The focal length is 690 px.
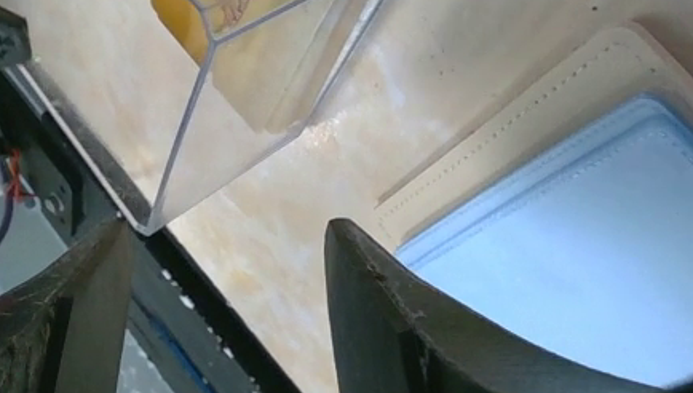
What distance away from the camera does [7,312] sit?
88 millimetres

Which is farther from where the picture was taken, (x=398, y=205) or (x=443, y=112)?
(x=398, y=205)

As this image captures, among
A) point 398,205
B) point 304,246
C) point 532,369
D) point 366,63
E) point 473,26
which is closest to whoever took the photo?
point 532,369

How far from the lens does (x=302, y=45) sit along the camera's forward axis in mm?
177

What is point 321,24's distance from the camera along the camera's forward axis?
17.2cm

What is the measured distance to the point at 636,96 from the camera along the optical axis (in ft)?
0.434

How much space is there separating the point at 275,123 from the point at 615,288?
10.3cm

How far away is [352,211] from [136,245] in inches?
8.05

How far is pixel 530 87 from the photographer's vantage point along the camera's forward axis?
0.509 ft

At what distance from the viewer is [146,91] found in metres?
0.286

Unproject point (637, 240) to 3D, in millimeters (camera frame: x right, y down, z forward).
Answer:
(57, 8, 146)

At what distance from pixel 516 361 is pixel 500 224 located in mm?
92

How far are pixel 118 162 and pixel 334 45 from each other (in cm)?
19.8

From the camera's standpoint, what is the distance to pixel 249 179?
0.262 meters

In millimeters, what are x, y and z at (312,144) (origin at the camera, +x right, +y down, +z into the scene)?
(-12, -17, 223)

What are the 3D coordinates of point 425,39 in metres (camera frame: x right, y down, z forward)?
(0.019, -0.038, 0.169)

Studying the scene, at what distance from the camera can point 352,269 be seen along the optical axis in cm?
11.7

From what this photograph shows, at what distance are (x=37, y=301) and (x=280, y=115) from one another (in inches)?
4.92

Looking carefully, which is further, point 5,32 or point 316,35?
point 316,35

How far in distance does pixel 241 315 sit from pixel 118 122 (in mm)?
111

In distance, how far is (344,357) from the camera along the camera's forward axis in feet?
0.415

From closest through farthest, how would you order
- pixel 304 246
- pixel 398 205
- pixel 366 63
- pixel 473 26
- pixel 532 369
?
pixel 532 369
pixel 473 26
pixel 366 63
pixel 398 205
pixel 304 246
